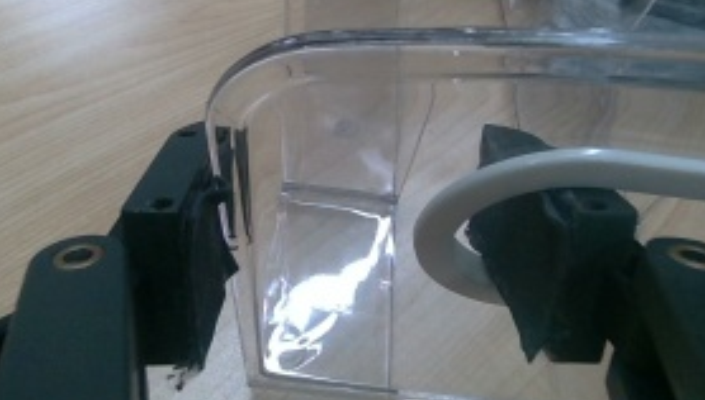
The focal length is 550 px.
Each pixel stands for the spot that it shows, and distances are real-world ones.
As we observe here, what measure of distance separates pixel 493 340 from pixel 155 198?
0.15 m

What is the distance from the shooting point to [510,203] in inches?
3.81

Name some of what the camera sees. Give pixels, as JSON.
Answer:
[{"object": "white cable", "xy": [597, 178]}, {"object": "clear acrylic divider rack", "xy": [493, 82]}]

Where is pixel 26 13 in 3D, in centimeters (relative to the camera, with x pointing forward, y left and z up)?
(26.7, 16.7, 9.5)

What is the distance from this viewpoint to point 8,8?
0.879 feet

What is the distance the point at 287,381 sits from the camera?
0.597 feet

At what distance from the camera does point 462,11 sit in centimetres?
29.4

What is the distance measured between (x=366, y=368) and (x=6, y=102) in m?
0.19

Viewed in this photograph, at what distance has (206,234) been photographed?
0.09m

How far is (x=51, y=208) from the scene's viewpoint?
20.8 centimetres

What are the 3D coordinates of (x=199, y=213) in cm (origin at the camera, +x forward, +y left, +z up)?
(8.1, 2.3, -0.2)

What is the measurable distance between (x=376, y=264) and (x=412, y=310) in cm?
2.1

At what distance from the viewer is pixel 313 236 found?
21.1 cm

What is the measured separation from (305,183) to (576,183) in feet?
0.49

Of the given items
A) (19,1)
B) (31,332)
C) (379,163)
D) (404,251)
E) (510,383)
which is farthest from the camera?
(19,1)

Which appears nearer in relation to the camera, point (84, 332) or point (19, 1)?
point (84, 332)

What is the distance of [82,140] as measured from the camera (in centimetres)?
22.7

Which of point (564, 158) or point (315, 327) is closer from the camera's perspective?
point (564, 158)
